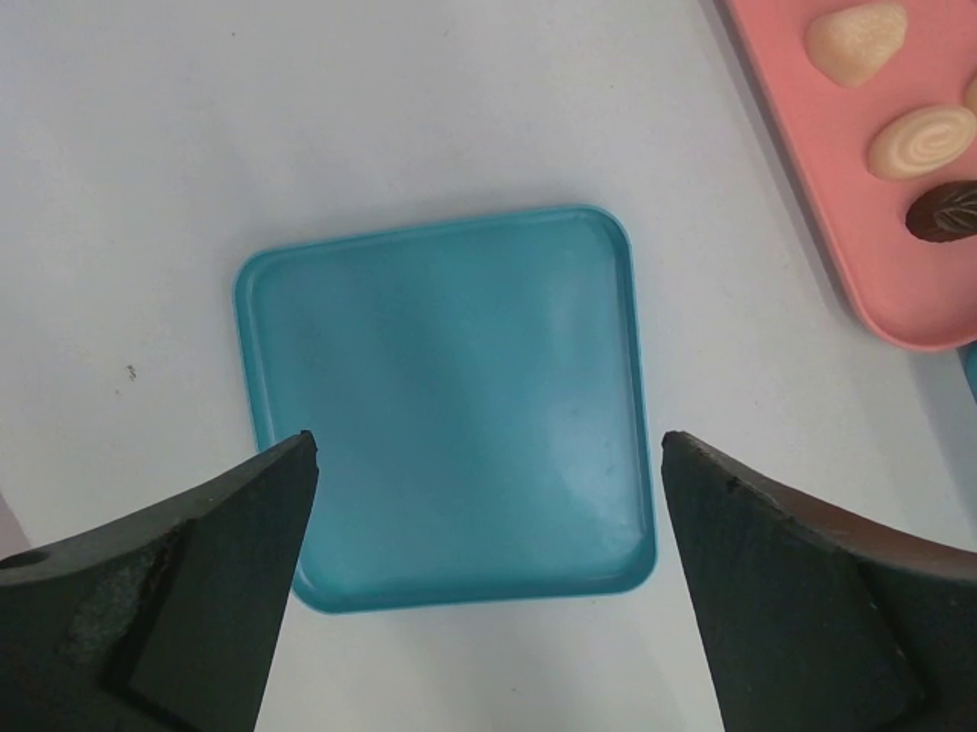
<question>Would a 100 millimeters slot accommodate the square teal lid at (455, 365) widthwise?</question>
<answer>No.</answer>
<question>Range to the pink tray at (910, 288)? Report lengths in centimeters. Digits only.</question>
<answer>26.3</answer>
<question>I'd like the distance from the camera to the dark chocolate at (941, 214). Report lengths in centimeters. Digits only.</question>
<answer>24.7</answer>
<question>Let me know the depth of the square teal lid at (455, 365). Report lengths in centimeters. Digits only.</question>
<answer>29.0</answer>
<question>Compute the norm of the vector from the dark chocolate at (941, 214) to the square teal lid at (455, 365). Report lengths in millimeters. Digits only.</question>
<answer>219</answer>
